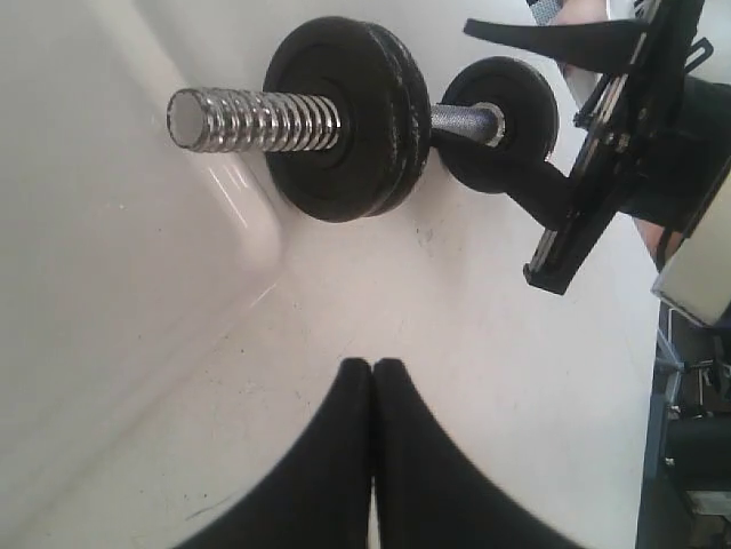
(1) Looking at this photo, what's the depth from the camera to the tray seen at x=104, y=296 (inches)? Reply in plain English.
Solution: I'd estimate 8.5 inches.
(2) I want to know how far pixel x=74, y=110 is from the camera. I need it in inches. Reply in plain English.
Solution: I'd estimate 9.0 inches.
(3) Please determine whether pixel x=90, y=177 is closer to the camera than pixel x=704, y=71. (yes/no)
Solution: yes
